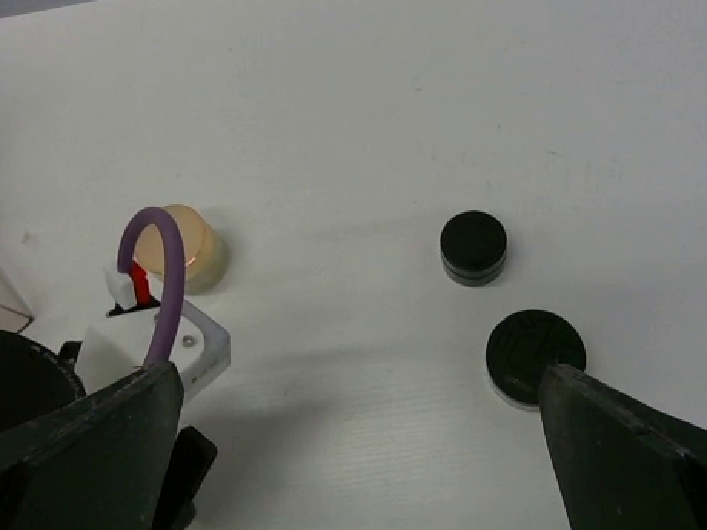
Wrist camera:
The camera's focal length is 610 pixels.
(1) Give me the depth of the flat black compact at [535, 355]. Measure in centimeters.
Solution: Roughly 37.7 cm from the viewpoint.
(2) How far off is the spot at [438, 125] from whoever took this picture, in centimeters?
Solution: Depth: 48.2 cm.
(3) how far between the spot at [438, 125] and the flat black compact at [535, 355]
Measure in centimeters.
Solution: I get 20.3 cm.
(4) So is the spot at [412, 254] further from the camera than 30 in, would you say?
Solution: No
